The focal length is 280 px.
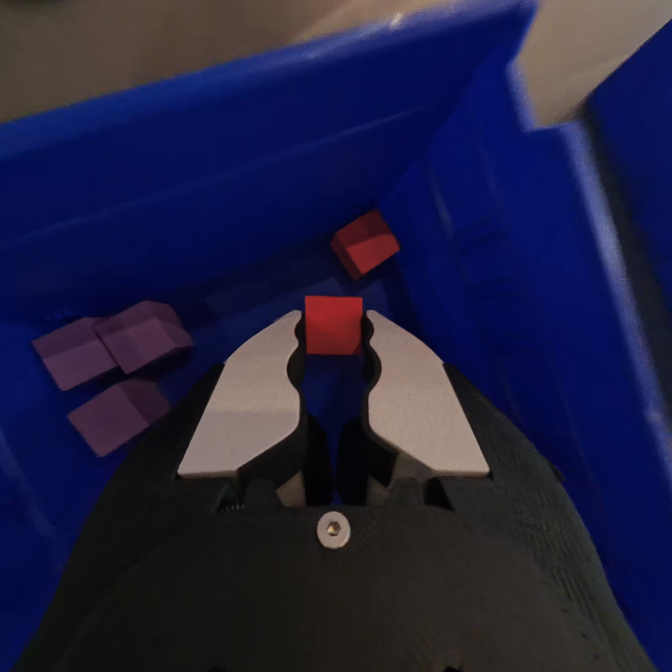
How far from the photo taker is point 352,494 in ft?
0.54

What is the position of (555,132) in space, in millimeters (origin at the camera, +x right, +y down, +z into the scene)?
(59, -55, 76)

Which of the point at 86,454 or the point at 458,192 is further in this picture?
the point at 86,454

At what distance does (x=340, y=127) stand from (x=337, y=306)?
0.06 meters

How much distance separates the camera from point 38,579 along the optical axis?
100 millimetres

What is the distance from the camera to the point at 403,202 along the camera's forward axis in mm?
141

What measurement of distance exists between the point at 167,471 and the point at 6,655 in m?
0.09

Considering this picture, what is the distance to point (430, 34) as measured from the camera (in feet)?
0.23

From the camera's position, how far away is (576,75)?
185mm

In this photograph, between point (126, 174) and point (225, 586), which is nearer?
point (225, 586)

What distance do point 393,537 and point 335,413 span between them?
0.409ft

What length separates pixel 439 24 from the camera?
0.07m

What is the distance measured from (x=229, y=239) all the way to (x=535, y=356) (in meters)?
0.14

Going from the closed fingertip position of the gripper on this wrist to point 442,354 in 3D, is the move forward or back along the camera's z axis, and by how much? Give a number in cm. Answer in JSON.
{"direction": "forward", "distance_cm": 2.2}

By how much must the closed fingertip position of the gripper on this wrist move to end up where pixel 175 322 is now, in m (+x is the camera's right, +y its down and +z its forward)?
(-0.085, 0.003, 0.007)

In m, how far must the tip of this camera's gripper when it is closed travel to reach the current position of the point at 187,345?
0.08

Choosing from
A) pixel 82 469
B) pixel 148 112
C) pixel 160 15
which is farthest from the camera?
pixel 160 15

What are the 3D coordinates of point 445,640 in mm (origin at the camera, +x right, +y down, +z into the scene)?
(15, 41, 38)

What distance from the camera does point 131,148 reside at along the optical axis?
68 millimetres

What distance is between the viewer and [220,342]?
161mm

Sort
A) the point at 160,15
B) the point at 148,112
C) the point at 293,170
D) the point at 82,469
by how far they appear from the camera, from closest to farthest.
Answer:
the point at 148,112, the point at 293,170, the point at 82,469, the point at 160,15

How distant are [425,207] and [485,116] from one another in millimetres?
42

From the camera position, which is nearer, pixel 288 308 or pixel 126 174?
pixel 126 174

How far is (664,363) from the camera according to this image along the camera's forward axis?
206 millimetres

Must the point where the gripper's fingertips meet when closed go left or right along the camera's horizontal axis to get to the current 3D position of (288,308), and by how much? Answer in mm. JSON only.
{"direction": "left", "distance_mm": 27}

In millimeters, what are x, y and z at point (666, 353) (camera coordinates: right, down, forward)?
(242, 13, 206)

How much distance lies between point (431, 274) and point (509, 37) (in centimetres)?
8.4
